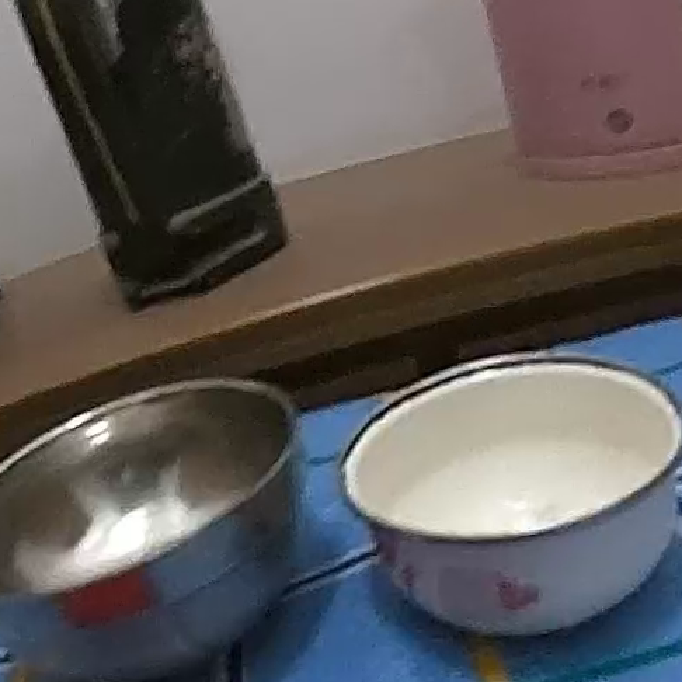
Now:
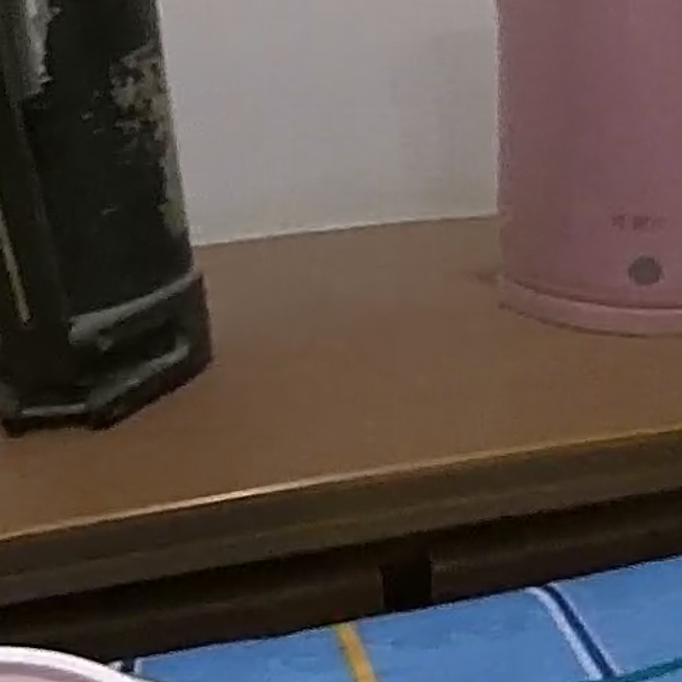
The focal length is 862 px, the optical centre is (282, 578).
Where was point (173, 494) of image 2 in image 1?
[250, 314]
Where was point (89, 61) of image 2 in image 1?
[151, 32]
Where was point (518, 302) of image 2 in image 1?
[530, 169]
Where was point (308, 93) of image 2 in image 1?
[354, 42]
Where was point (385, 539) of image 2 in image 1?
[416, 333]
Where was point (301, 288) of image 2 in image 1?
[363, 192]
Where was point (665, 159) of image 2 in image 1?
[616, 29]
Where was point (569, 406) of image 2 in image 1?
[552, 221]
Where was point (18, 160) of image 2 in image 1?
[111, 107]
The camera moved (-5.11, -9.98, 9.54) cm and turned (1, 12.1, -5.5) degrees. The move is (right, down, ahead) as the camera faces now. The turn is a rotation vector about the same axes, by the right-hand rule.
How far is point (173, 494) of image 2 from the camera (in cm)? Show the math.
Same point in image 1: (250, 314)
Lens distortion: too large to triangulate
Depth ≈ 31.3 cm
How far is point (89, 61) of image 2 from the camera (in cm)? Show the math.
Same point in image 1: (151, 32)
Lens distortion: too large to triangulate
Depth ≈ 29.9 cm
